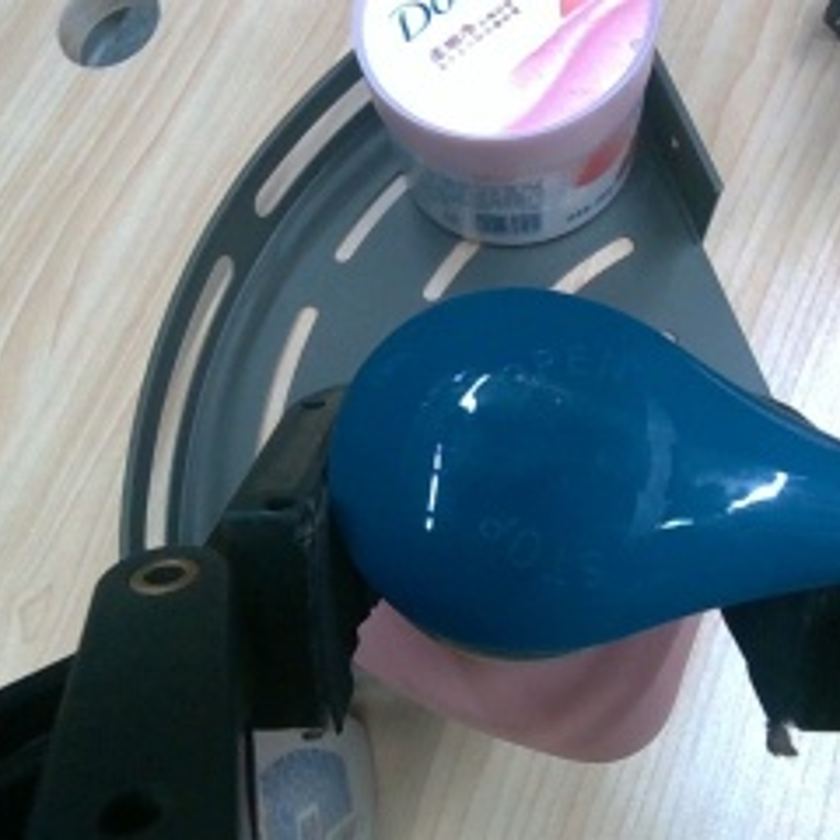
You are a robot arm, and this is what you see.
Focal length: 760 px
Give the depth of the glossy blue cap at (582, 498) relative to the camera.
3.0 in.
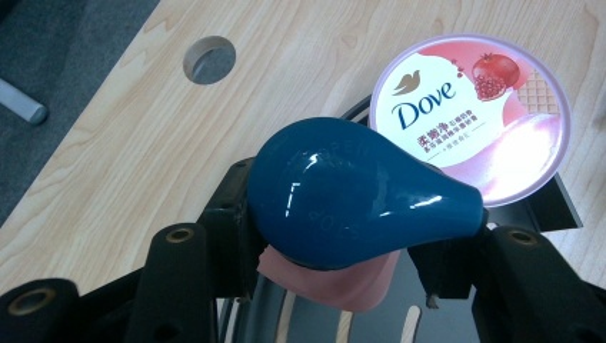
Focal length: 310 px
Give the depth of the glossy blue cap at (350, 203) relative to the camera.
2.9 in.
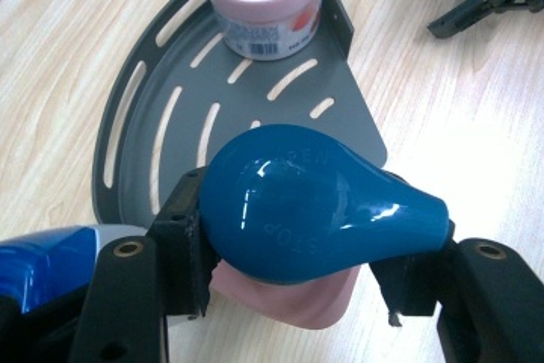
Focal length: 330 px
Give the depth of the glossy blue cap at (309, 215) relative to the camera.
3.0 in.
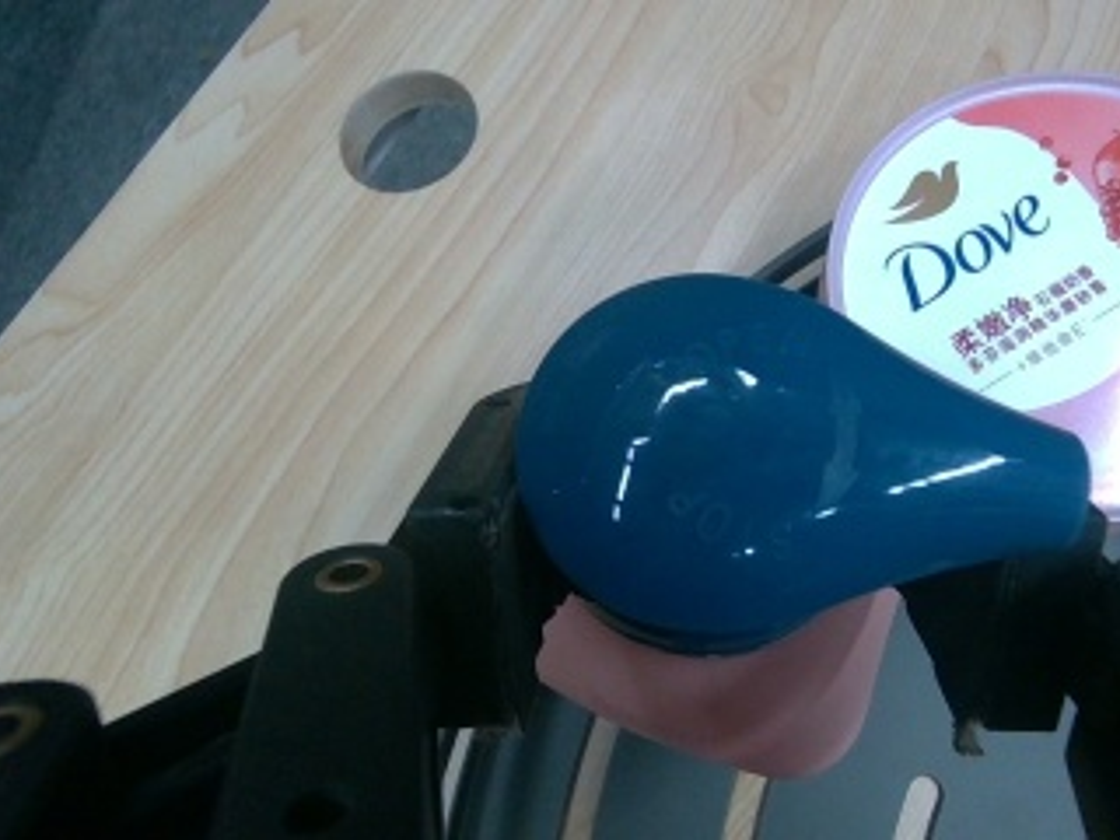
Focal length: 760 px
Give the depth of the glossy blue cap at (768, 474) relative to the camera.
2.9 in.
